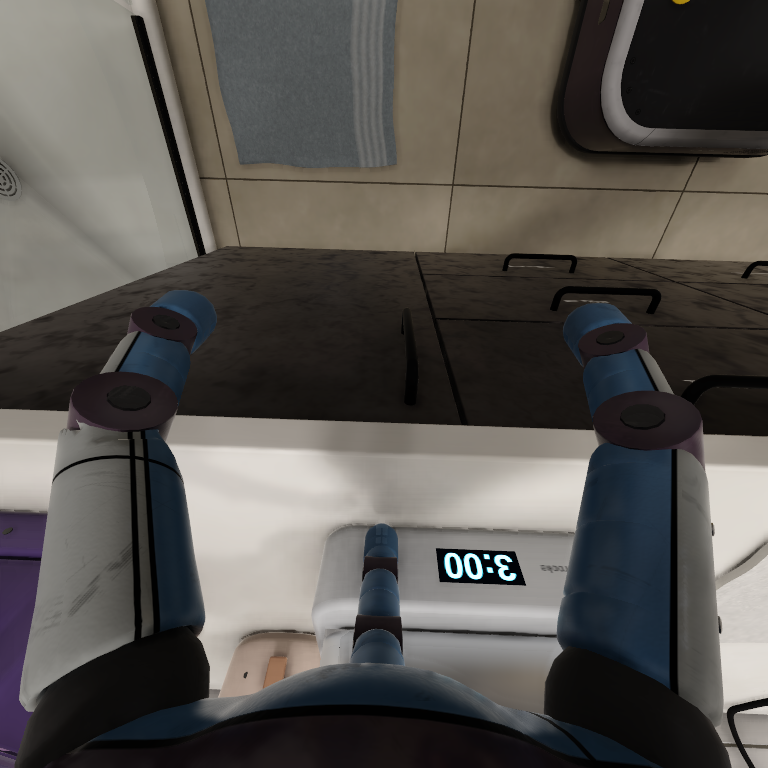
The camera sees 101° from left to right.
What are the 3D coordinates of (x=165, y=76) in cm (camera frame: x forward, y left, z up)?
(69.4, 48.4, 68.1)

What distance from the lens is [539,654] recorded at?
0.173m

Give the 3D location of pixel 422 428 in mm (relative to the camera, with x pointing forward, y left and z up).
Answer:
(197, -24, -28)

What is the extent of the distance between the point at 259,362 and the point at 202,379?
5.2 cm

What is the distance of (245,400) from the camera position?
0.254 m

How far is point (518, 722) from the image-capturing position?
0.097 feet

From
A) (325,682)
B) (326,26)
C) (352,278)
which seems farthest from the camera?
(326,26)

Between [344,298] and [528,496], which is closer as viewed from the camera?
[528,496]

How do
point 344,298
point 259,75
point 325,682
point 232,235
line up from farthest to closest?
point 232,235
point 259,75
point 344,298
point 325,682

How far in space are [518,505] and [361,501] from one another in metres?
0.100

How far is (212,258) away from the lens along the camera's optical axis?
27.44 inches

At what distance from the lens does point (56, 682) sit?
38 mm

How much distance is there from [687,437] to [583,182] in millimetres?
1030

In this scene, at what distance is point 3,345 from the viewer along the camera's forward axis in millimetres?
325

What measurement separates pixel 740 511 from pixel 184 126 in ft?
3.754

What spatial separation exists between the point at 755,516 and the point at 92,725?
31.6cm

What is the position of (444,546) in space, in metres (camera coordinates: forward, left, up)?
(0.200, -0.039, -0.104)

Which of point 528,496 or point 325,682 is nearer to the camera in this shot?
point 325,682

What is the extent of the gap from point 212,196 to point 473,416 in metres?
0.970

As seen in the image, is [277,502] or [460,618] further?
[277,502]

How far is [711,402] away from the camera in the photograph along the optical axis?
26.7 cm

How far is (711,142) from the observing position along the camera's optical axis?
568 millimetres

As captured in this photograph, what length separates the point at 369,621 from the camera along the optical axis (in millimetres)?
119
